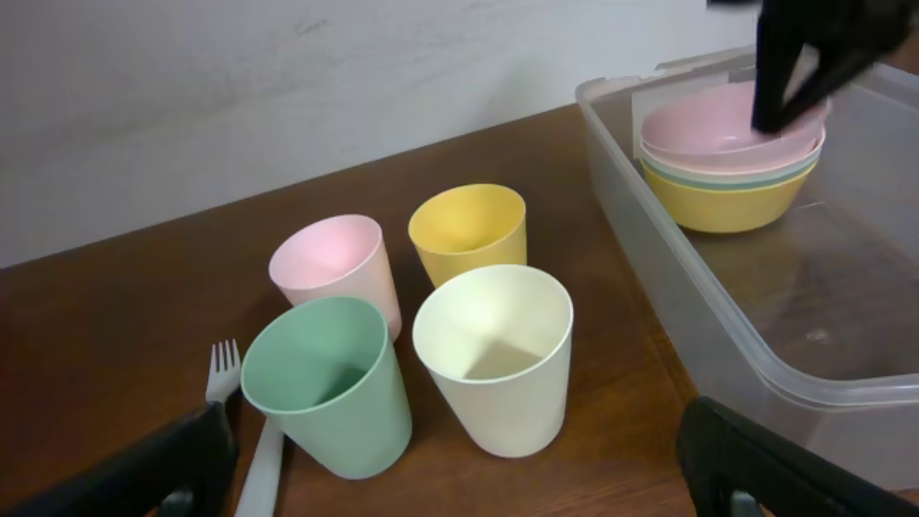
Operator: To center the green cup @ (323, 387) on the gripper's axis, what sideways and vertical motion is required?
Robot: 8.6cm left, then 12.7cm down
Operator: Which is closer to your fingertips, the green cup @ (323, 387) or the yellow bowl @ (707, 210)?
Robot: The green cup
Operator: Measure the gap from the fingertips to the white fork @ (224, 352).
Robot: 34.0cm
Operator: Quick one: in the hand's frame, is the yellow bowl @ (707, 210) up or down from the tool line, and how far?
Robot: 4.2cm down
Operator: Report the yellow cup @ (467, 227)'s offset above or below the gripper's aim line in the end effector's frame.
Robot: 5.5cm down
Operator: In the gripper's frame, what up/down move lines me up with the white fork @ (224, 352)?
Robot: 16.0cm down
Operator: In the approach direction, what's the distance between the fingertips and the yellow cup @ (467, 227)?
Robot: 24.2cm
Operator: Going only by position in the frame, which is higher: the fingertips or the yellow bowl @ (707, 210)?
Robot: The yellow bowl @ (707, 210)
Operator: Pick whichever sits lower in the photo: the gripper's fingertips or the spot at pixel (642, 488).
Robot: The spot at pixel (642, 488)
